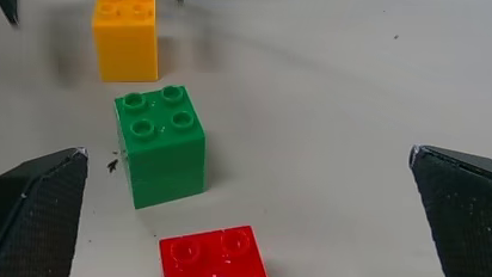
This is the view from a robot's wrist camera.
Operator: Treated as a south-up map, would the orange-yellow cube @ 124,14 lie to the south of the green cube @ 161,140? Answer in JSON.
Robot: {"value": "yes"}
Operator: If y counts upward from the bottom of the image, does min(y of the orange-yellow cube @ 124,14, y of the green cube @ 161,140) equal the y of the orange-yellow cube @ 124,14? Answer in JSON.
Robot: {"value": "no"}
